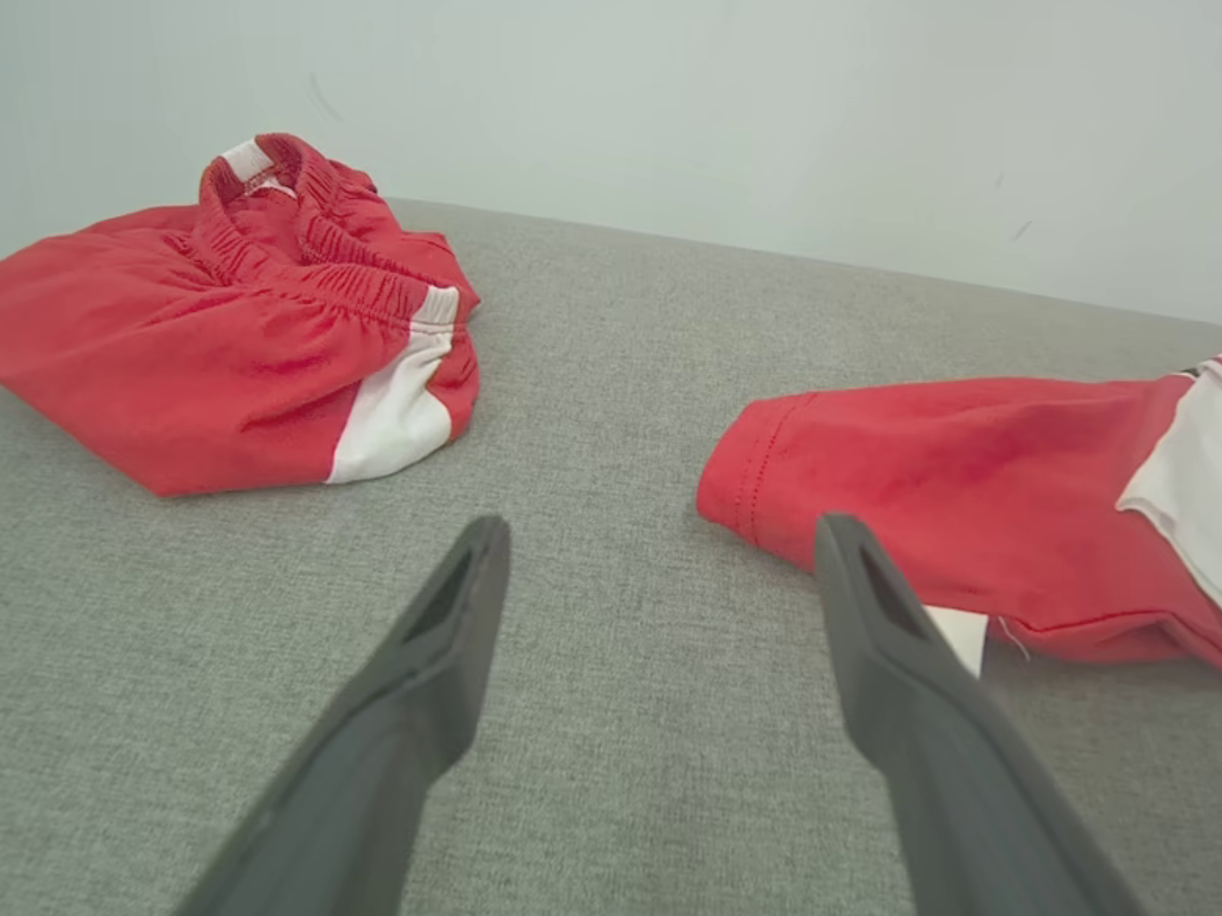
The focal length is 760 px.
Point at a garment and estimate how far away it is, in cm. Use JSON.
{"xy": [231, 333], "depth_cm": 22.8}
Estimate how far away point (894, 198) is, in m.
0.606
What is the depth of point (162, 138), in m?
0.621
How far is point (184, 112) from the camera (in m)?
0.608
